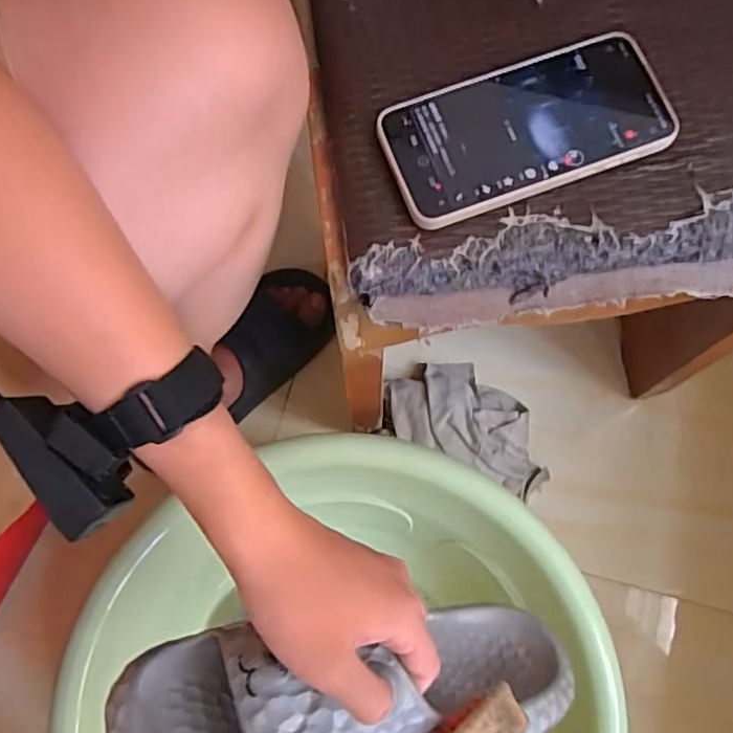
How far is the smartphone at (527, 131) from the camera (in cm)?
37.4
